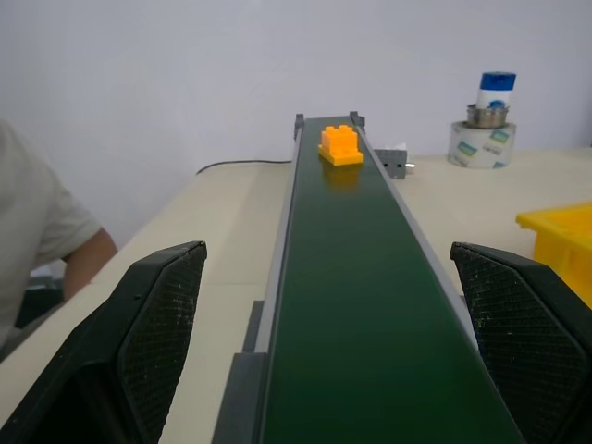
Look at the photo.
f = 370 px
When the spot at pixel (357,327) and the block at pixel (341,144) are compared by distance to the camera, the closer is the spot at pixel (357,327).
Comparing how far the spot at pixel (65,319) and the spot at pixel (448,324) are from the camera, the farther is the spot at pixel (65,319).
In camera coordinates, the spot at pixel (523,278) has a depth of 75 mm.
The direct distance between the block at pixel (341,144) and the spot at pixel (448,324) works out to 258 mm.
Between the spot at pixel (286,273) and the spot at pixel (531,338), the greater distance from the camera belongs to the spot at pixel (286,273).
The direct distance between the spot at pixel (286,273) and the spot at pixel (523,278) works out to 123 mm.
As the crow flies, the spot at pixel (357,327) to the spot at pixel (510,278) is 78 mm.
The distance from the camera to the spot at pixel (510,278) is 78 mm.
